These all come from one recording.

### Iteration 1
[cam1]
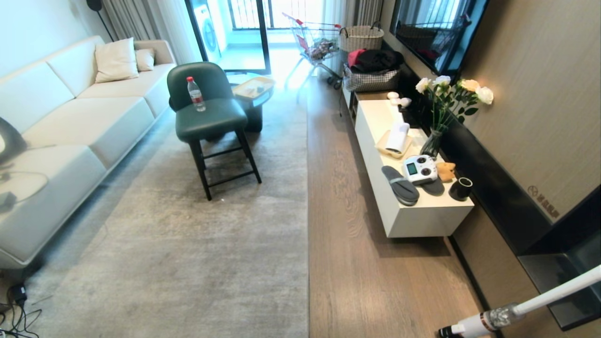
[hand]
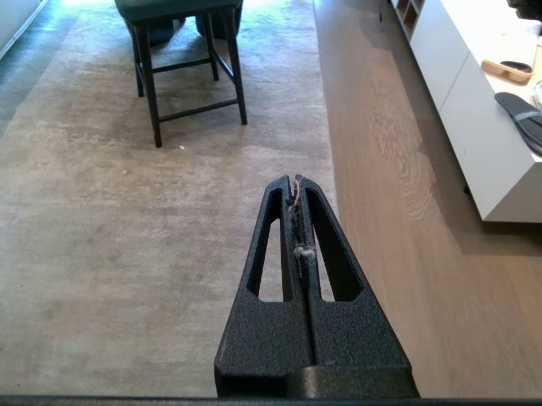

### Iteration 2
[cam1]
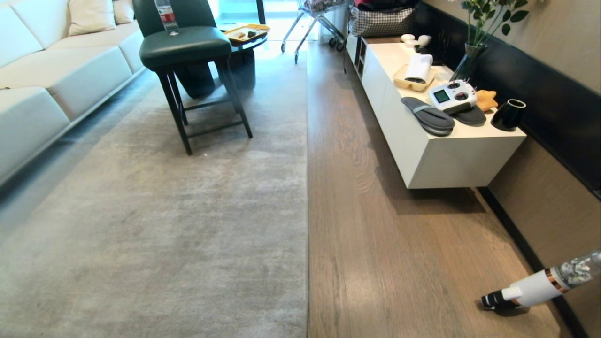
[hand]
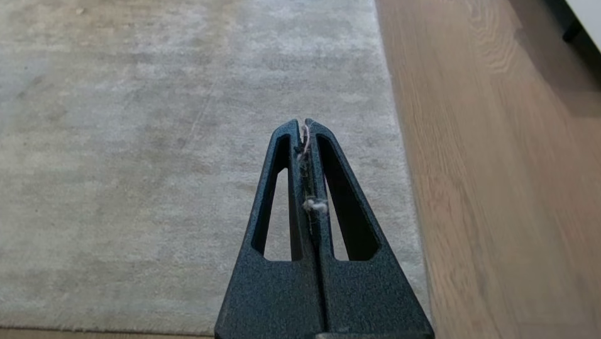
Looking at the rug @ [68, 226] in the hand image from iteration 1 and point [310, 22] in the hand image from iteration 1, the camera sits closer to the rug @ [68, 226] in the hand image from iteration 1.
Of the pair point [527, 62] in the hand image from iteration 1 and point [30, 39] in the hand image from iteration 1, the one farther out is point [30, 39] in the hand image from iteration 1.
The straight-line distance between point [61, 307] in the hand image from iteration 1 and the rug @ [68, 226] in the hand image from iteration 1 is 0.3 m.
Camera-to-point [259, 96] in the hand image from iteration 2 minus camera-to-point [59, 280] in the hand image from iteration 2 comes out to 0.3 m.
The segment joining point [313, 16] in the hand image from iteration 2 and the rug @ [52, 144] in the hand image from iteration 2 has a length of 0.8 m.
